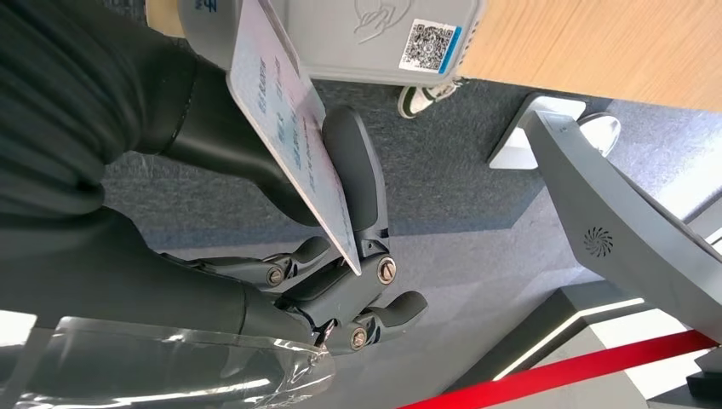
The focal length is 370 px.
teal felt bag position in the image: not in this picture
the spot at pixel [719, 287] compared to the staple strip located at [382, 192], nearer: not found
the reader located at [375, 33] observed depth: 0.5 feet
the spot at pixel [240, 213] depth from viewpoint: 4.2 feet
